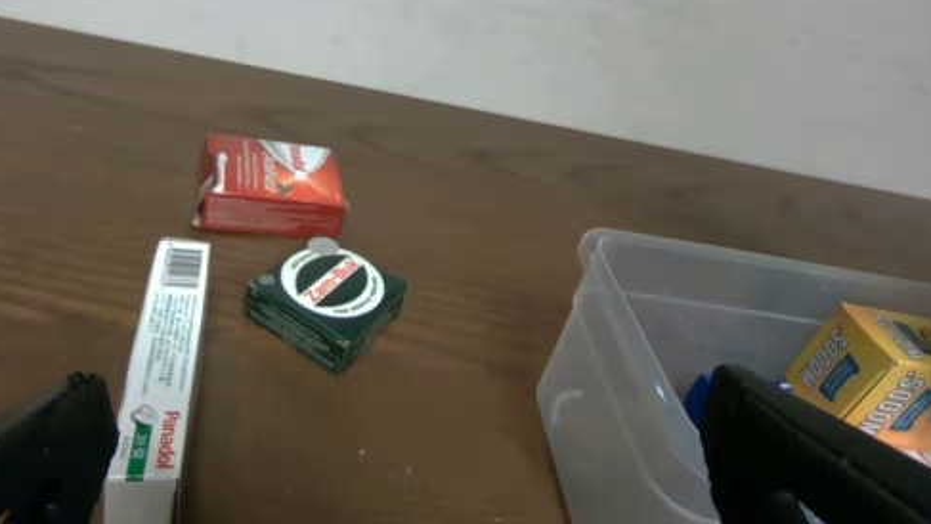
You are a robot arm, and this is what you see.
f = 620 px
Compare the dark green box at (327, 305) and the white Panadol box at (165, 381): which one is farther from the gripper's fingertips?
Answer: dark green box
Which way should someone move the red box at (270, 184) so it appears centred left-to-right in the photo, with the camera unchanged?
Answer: right
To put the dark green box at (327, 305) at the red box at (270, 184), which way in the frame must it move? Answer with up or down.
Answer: up
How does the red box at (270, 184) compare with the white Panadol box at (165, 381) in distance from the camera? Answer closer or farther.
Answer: farther
